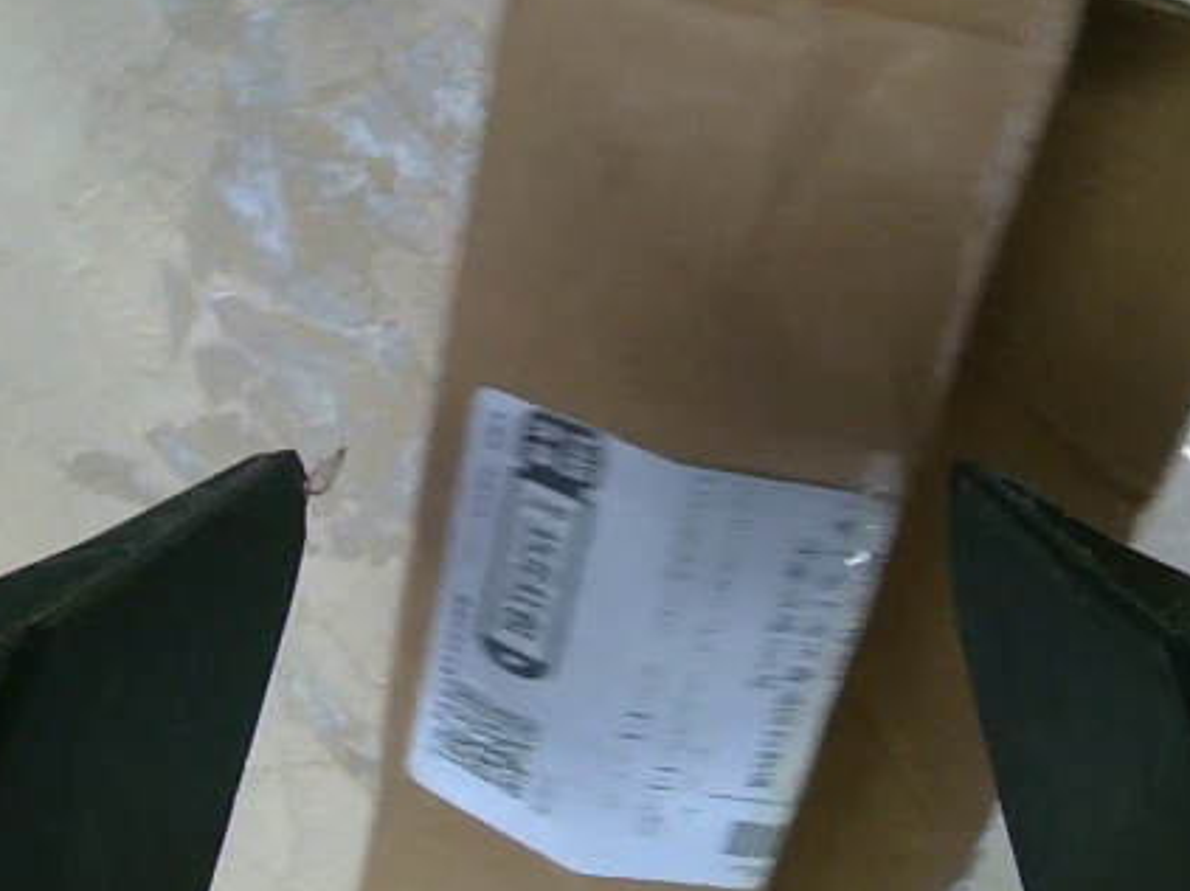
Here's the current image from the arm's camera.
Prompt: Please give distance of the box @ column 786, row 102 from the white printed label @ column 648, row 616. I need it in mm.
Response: Just about 75 millimetres.

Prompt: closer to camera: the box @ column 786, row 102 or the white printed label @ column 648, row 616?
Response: It looks like the box is nearer.

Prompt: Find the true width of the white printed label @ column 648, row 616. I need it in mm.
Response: My estimate is 60 millimetres.

